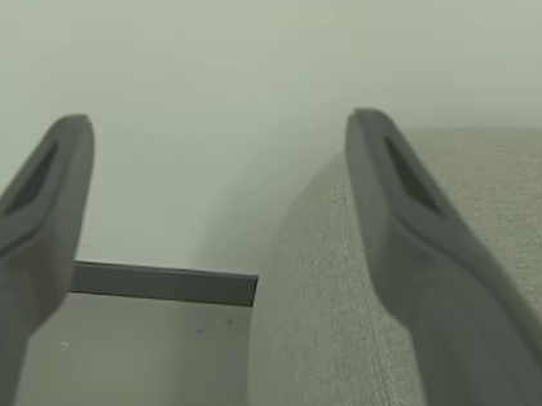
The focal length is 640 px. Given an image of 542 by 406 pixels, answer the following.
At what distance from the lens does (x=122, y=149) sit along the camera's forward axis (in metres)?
0.557

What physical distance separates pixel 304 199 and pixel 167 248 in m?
0.259

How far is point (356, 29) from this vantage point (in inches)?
19.10

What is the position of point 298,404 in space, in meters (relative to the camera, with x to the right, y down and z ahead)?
(0.012, 0.095, 0.327)

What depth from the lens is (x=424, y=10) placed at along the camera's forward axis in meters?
0.476

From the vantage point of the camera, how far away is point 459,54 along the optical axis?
1.646ft

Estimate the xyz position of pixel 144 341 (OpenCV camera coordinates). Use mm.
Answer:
(-126, 137, 651)

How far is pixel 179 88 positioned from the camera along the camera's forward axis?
20.35 inches

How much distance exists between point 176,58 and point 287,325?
23.6 centimetres

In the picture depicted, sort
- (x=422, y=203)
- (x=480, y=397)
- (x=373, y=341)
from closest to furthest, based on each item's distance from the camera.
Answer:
(x=480, y=397)
(x=422, y=203)
(x=373, y=341)

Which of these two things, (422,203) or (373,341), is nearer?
(422,203)

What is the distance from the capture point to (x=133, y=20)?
47.3cm

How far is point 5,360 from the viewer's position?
75mm

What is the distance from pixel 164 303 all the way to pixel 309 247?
1.141ft

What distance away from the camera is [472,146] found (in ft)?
1.273

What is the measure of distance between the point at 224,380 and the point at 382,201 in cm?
57.8

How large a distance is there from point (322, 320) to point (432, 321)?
25.7 centimetres

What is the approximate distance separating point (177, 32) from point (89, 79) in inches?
3.40

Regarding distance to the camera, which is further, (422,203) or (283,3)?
(283,3)

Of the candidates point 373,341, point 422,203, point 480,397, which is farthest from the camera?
point 373,341

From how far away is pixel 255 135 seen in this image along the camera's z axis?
1.804 feet

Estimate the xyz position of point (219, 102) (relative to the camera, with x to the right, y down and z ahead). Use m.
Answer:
(-0.042, -0.082, 0.527)
